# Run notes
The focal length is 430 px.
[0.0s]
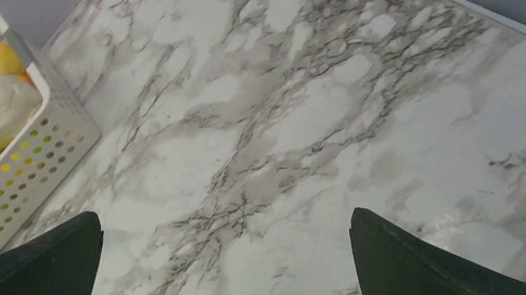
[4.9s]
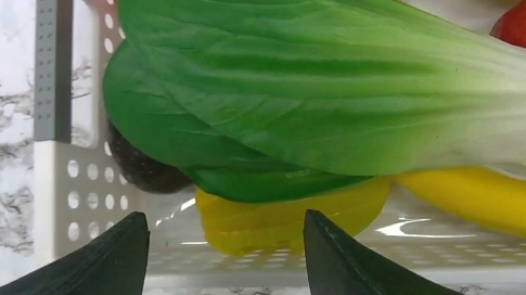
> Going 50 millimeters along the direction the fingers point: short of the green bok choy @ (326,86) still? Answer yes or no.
no
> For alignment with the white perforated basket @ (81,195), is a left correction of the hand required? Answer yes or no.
yes
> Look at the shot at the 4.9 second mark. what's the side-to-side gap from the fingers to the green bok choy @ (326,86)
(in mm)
36 right
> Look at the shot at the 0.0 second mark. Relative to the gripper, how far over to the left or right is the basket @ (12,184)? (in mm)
224 left
